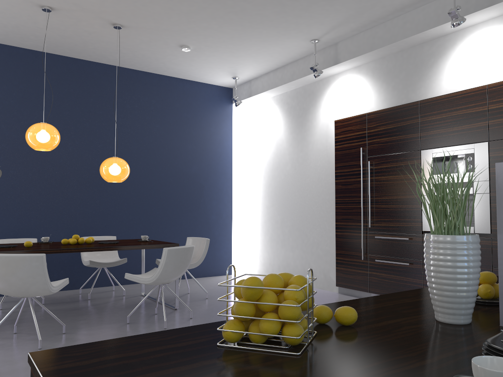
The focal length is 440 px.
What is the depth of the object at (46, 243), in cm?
525.0
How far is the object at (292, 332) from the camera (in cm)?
98.8
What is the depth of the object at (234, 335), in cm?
102.1
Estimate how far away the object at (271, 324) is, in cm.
99.2
